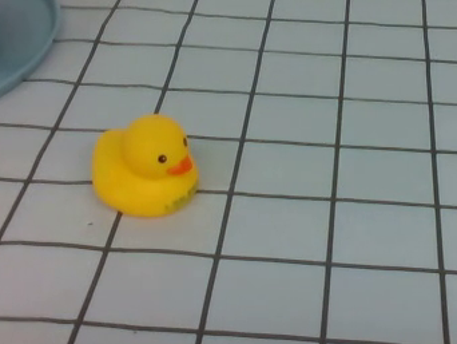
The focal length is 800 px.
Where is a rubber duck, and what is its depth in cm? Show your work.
Location: (143, 166)
Edge pixels: (94, 185), (191, 154)
Apparent size = √((191 − 94)² + (185 − 154)²) = 102 px
True size ≈ 4.3 cm
Depth = focal length × true size ÷ apparent size = 800 × 4.3 ÷ 102 = 33.7 cm
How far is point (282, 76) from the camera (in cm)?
41.7
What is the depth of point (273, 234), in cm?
33.6
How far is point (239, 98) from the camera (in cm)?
40.3
